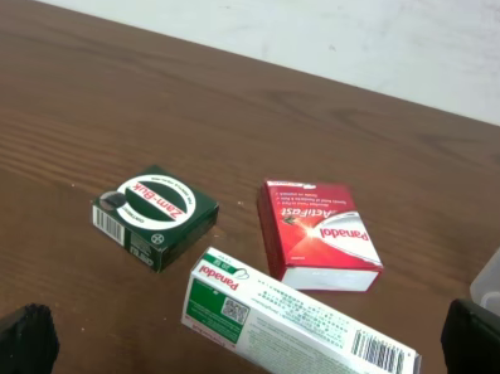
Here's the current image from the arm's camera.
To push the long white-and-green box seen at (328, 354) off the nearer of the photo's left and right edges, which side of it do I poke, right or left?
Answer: left
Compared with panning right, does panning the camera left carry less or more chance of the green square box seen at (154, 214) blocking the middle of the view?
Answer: more
